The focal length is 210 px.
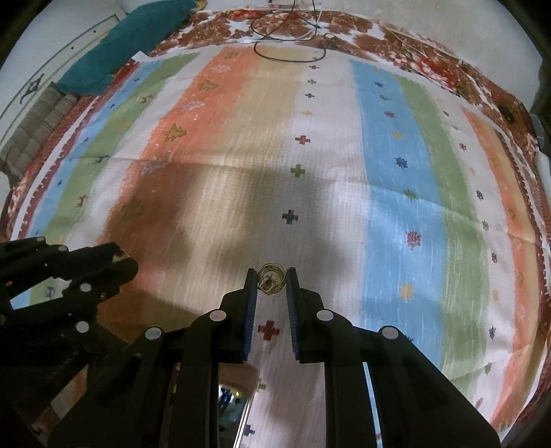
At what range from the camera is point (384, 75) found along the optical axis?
0.353 m

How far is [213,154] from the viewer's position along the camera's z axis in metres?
0.250

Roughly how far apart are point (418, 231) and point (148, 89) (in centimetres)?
56.3

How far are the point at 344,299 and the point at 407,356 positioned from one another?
13.5cm

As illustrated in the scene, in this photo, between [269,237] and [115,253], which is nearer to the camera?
[115,253]

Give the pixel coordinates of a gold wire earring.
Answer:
[271, 283]

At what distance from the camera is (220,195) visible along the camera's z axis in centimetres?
22.8

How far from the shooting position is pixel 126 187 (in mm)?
232

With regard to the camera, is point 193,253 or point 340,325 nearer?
point 340,325

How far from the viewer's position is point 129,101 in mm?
325

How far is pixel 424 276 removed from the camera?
187mm

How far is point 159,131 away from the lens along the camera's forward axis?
272mm

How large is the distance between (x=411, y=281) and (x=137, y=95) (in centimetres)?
59.2

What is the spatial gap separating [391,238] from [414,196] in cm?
7.3

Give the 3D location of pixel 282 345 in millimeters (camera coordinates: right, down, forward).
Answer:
(7, 107, 169)

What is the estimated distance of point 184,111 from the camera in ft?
0.948

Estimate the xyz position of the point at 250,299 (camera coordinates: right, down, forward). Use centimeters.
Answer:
(-1.1, 3.4, 9.2)

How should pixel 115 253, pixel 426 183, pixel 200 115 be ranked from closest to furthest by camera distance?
pixel 115 253 < pixel 426 183 < pixel 200 115
